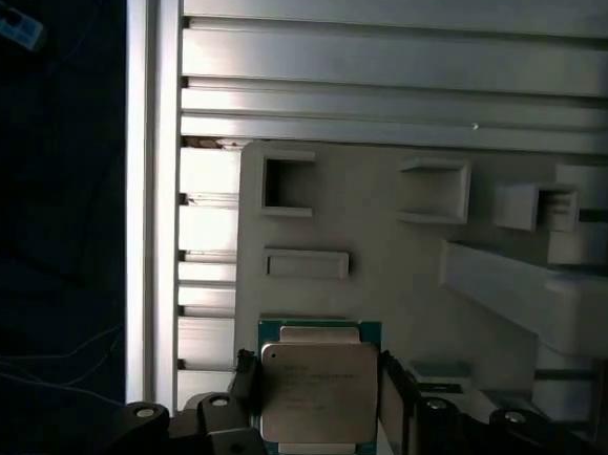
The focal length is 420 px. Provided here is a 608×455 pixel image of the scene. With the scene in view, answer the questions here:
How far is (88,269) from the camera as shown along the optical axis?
1.118m

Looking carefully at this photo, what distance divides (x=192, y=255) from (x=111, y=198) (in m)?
0.922

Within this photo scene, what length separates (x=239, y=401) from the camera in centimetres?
12.1

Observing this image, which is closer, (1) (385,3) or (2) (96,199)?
(1) (385,3)

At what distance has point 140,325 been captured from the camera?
291 millimetres

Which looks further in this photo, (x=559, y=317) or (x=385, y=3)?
(x=385, y=3)

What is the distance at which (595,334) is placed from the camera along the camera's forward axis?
154 millimetres

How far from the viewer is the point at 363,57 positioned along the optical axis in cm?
28.4

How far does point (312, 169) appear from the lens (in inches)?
11.15

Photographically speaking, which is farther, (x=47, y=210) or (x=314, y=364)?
(x=47, y=210)

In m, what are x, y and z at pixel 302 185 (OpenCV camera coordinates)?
(-0.001, -0.029, 0.284)

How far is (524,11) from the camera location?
0.285m

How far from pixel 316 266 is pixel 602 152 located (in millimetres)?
218

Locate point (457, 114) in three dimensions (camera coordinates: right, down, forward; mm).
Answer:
(106, -78, 290)

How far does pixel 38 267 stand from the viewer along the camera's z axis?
43.84 inches

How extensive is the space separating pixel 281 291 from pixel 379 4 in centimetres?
20.6

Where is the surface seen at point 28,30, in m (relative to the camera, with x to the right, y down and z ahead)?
(-0.708, -0.507, 1.045)

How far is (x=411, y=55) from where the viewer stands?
28.5cm

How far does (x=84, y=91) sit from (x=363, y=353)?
46.13 inches

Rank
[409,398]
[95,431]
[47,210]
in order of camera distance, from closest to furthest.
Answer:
[95,431], [409,398], [47,210]

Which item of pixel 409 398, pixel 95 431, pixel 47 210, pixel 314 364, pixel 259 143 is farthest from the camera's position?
pixel 47 210

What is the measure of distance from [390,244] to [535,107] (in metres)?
0.139

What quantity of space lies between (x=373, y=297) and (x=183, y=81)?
0.651 feet
